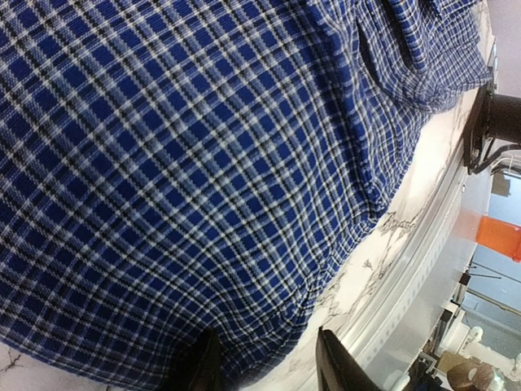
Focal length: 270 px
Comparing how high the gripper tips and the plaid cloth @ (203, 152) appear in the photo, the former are lower.
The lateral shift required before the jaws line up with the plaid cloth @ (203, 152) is 0.6 inches left.
